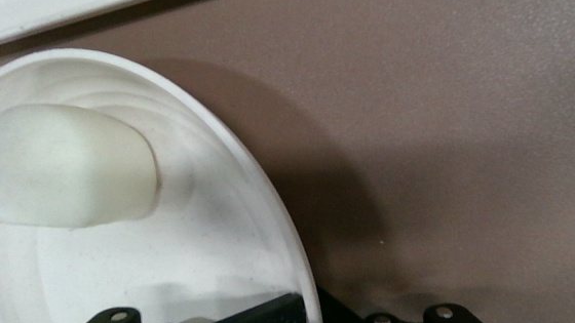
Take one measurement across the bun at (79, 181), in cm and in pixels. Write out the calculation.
True size ≈ 4.0 cm
Edge pixels: (79, 108), (79, 227)
Size in the image = 227 - 108 = 119 px
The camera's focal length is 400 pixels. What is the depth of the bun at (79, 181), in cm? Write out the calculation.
Depth = focal length · true size / size in the image = 400 · 4.0 / 119 = 13.4 cm
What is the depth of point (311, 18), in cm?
13.6
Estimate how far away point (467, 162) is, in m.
0.125
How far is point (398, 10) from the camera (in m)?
0.127
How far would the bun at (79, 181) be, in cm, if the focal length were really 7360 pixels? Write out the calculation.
Depth = focal length · true size / size in the image = 7360 · 4.0 / 119 = 247.4 cm
